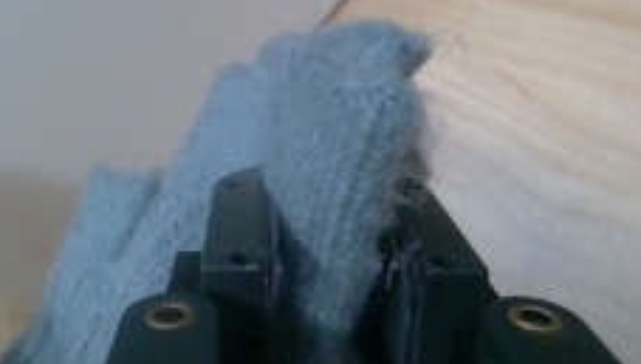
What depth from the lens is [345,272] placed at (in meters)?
0.09

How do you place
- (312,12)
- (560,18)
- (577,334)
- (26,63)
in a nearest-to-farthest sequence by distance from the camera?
(577,334), (26,63), (560,18), (312,12)

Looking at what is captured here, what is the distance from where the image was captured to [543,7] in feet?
0.94

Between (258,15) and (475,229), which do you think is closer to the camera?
(475,229)

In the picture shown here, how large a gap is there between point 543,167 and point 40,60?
0.19 m

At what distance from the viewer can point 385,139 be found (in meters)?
0.09

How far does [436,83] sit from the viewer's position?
0.28 m

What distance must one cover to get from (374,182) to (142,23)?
186mm

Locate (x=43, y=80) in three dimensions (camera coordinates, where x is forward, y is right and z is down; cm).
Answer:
(21.9, -10.3, -3.8)

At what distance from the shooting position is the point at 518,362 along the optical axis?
2.59 inches

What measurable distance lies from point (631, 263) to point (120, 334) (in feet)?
0.64

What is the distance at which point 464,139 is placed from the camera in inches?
10.35

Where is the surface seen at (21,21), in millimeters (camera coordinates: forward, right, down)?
(204, -104, -56)

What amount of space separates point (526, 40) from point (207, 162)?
0.19 metres

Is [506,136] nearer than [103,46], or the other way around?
[103,46]

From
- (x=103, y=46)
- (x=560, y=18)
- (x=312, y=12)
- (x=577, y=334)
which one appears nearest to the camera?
(x=577, y=334)

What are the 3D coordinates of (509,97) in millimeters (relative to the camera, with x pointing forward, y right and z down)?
(267, 78, -35)

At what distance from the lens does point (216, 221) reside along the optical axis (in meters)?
0.09

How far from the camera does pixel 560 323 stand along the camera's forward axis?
2.90 inches

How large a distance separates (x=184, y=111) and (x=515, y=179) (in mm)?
143

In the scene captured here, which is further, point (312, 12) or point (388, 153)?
point (312, 12)

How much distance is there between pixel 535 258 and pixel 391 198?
0.16 m

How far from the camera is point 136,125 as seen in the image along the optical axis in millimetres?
259
